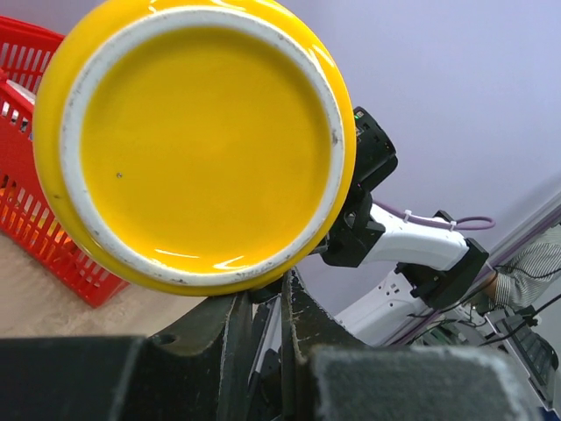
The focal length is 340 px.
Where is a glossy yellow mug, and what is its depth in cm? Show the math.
Location: (194, 122)
Edge pixels: (34, 147), (355, 147)
Apparent size = 355 - 34 = 321 px
Actual size ≈ 8.0 cm
Distance = focal length · actual size / apparent size = 340 · 8.0 / 321 = 8.5 cm
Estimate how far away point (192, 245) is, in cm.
9.4
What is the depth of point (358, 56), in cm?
69.1
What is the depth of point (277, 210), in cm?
9.5
